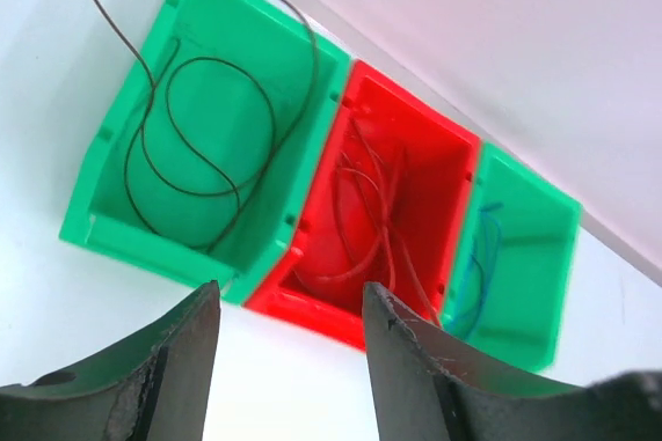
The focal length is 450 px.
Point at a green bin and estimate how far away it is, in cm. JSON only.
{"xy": [212, 16], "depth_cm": 29.9}
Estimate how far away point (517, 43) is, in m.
0.361
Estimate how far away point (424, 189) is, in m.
0.368
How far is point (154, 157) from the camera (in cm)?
31.9
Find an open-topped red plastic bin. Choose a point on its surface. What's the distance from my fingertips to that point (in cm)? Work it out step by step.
Where the fingertips would meet: pixel (289, 293), depth ≈ 14.9 cm
Open-topped red plastic bin: pixel (385, 207), depth ≈ 38.1 cm
Ahead = object depth - fingertip depth = 38.1 - 14.9 = 23.2 cm
Right of the fingertips ≈ 7.8 cm
Down from the fingertips ≈ -4.5 cm
Total distance = √(ahead² + right² + down²) = √(23.2² + 7.8² + (-4.5)²) = 24.9 cm
